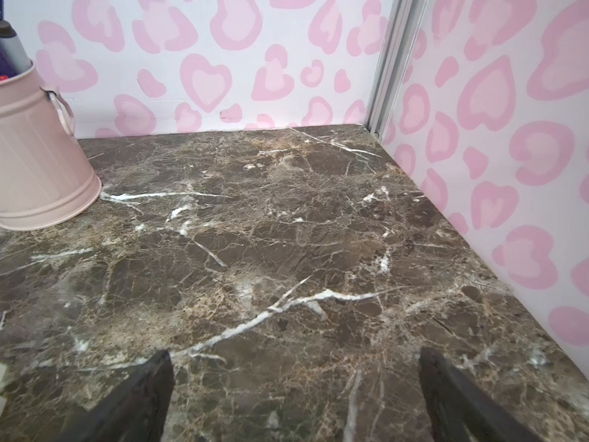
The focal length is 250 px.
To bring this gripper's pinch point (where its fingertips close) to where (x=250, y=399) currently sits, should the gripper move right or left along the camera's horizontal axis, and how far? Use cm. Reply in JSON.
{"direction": "left", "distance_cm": 2.7}

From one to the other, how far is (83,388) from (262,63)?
0.401m

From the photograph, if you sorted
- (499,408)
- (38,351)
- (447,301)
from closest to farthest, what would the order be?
(499,408)
(38,351)
(447,301)

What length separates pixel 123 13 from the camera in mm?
308

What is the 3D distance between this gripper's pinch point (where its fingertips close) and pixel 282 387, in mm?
87

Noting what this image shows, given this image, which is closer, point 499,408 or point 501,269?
point 499,408

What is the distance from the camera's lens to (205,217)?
26.3 cm

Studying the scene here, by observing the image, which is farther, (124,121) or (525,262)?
(124,121)

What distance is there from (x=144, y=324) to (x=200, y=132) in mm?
281

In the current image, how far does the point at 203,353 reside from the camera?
0.174m

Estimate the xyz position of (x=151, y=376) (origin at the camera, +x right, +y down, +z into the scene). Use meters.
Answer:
(-0.048, 0.049, 0.084)

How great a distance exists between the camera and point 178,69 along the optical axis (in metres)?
0.358

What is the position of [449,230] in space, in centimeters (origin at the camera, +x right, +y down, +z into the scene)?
(17.2, 0.9, 27.4)

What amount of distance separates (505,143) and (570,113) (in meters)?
0.057

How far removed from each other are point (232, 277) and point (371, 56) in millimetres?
399

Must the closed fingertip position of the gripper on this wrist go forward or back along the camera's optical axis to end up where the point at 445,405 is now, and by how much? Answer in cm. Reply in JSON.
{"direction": "back", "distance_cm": 1.8}

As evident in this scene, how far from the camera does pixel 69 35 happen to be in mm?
309

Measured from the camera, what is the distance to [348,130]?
0.421 metres

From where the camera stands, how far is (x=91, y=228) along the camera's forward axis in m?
0.242

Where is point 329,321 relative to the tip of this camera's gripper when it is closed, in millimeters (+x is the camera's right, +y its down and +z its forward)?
(28, 24, 101)

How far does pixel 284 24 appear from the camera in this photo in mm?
354

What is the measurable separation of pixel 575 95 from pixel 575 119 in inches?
0.75

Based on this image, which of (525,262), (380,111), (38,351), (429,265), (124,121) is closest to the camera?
(38,351)

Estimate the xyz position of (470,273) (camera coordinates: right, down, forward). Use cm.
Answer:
(16.8, 4.7, 23.5)

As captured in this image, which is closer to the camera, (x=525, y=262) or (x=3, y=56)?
(x=3, y=56)

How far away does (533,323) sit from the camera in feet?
0.672

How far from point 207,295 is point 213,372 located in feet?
0.180
